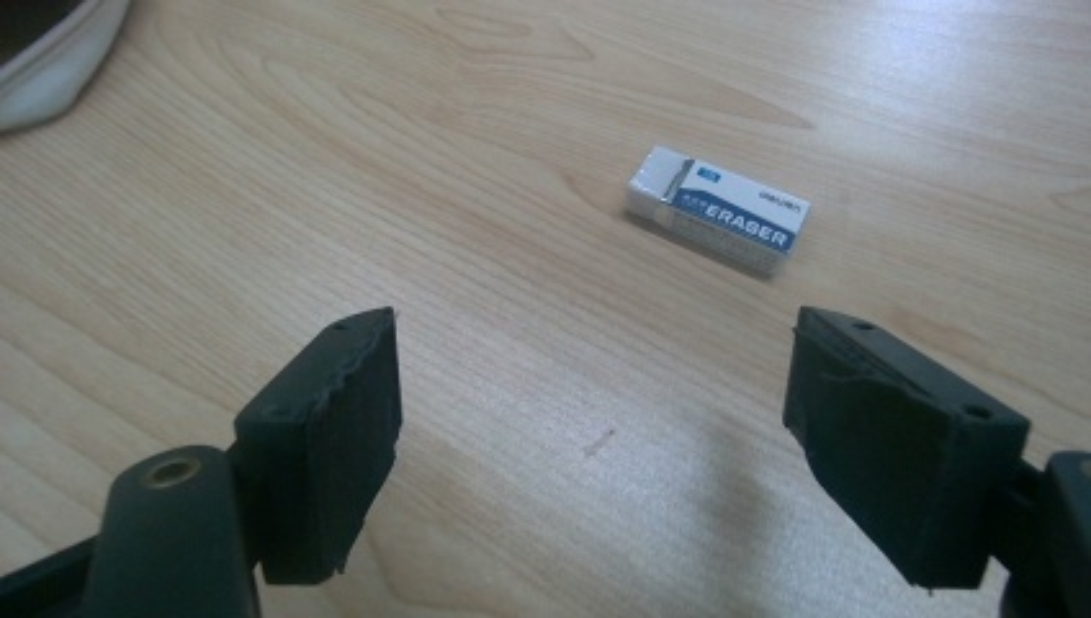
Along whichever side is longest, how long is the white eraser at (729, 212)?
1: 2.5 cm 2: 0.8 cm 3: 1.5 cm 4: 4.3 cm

4

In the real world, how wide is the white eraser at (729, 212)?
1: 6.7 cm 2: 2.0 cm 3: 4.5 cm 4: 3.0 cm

2

